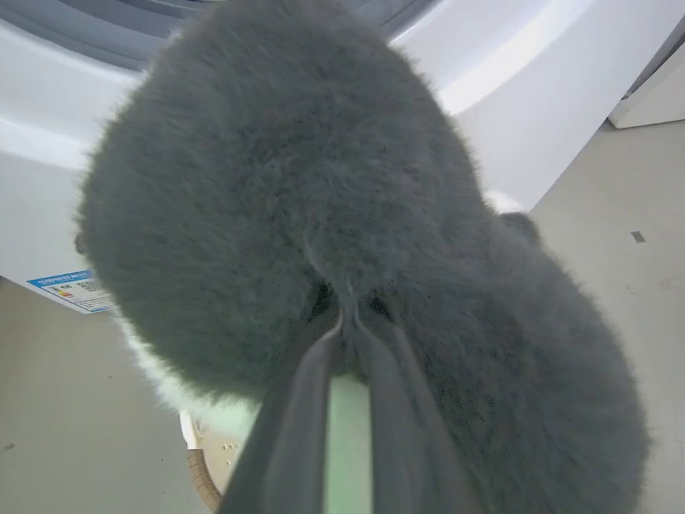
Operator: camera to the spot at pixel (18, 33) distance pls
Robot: 0.185 meters
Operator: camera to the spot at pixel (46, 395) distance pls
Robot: 0.451 meters
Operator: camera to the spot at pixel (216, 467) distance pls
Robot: 0.278 meters
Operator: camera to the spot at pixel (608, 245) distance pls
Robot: 0.522 meters
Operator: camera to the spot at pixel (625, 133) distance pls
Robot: 0.625 meters
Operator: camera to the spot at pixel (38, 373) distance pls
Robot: 0.464 meters
